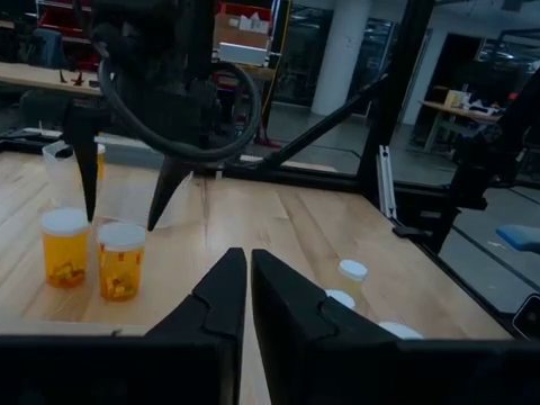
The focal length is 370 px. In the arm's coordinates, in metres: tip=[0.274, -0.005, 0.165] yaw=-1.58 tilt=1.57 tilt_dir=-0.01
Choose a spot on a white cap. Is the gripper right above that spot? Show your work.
White cap: at (63, 221)
Spot straight below the gripper: below the picture
Error right in the picture ~ -0.151 m
Error up in the picture ~ 0.229 m
Picture right, in the arm's axes = (cos(yaw), sin(yaw)) = (cos(-1.58), sin(-1.58)) = (-0.009, -1.000)
Picture up, in the arm's axes = (-sin(yaw), cos(yaw)) = (1.000, -0.009)
Move = error right * picture right + error up * picture up = -0.151 * (-0.009, -1.000) + 0.229 * (1.000, -0.009) = (0.230, 0.149) m
Goal = tip + move = (0.274, -0.005) + (0.230, 0.149) = (0.504, 0.144) m
Length of the move = sqrt(0.230**2 + 0.149**2) = 0.274 m
Lined up (within 0.02 m)? 0.274 >= 0.02, so no
